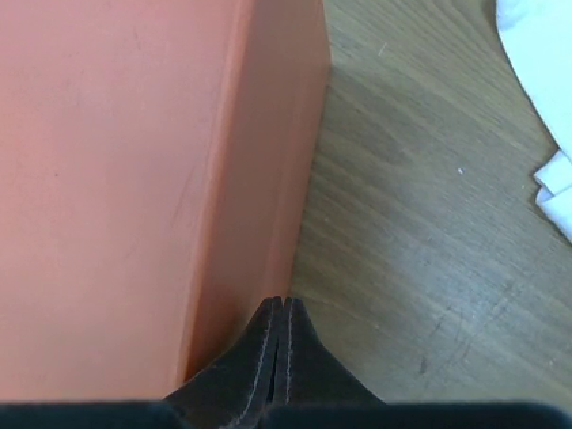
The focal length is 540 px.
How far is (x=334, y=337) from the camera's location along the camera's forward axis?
24.2 centimetres

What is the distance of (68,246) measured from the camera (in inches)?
4.32

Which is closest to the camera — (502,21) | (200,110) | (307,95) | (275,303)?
(200,110)

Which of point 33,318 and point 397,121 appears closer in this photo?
point 33,318

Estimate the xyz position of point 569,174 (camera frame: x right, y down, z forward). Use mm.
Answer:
(119, -17, 218)

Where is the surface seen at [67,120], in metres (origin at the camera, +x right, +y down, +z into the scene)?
(-0.044, -0.019, 0.109)

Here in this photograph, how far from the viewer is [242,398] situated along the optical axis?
0.081 meters

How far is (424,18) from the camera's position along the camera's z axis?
23.7cm

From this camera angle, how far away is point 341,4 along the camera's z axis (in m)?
0.242

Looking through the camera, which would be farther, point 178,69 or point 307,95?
point 307,95

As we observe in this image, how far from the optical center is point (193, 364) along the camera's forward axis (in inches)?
4.09

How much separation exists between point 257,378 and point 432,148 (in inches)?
6.77

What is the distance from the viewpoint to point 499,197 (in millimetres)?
232

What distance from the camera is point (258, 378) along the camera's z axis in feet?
0.295

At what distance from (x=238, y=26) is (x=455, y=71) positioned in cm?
16.2

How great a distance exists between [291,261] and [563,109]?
13.3 cm

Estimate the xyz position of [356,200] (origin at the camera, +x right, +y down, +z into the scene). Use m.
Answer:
(0.032, -0.006, 0.241)

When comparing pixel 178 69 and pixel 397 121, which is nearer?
pixel 178 69

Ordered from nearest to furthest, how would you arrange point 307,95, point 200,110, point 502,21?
point 200,110 → point 307,95 → point 502,21

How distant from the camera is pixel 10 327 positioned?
0.369 feet

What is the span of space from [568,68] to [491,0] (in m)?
0.045

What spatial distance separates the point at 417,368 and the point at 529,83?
0.441ft

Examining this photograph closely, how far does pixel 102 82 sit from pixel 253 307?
7.4cm
